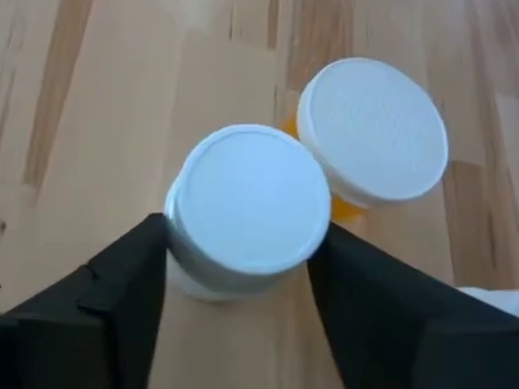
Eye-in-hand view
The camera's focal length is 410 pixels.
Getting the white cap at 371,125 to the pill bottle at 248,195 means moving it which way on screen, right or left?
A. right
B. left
B
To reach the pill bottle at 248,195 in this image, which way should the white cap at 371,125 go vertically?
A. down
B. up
A
